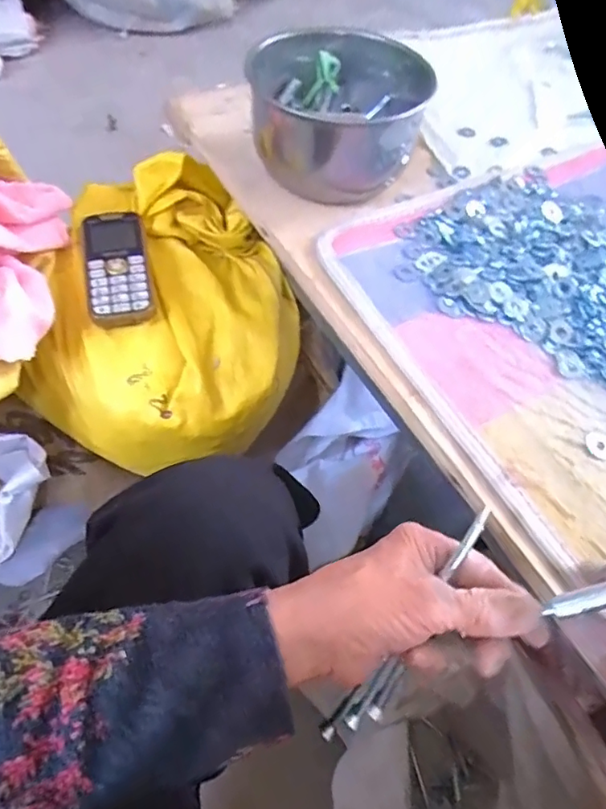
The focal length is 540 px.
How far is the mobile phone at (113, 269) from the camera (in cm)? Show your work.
Opposite edges: (110, 213), (123, 326)
Real span across the line of sight ≈ 10.7 cm
Span in the image = √((123 − 110)² + (326 − 213)²) = 114 px
Depth = focal length × real span ÷ span in the image = 540 × 10.7 ÷ 114 = 50.7 cm
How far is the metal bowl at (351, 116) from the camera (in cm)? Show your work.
Opposite edges: (245, 77), (436, 77)
Real span across the line of sight ≈ 17.8 cm
Span in the image = 436 − 245 = 191 px
Depth = focal length × real span ÷ span in the image = 540 × 17.8 ÷ 191 = 50.3 cm
